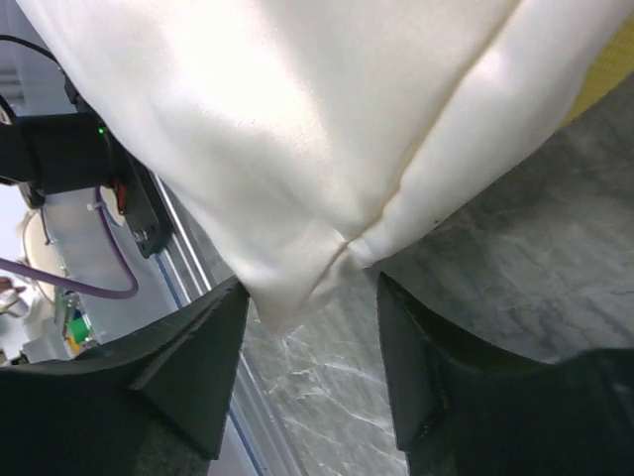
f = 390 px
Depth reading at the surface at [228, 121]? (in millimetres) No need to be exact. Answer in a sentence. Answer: The depth of the surface at [228, 121] is 89 millimetres.
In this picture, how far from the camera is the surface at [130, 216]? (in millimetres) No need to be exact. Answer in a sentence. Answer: The surface at [130, 216] lies at roughly 347 millimetres from the camera.
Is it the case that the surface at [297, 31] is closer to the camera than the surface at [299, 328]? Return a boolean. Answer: true
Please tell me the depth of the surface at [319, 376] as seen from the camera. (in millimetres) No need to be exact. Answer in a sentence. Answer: The distance from the camera to the surface at [319, 376] is 224 millimetres.
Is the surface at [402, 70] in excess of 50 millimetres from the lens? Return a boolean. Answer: true
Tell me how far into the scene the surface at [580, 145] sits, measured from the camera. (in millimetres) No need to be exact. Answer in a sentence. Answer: Looking through the camera, the surface at [580, 145] is about 105 millimetres away.
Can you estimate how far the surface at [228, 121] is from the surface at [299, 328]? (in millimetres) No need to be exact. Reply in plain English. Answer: Straight-line distance, the surface at [299, 328] to the surface at [228, 121]: 158 millimetres.
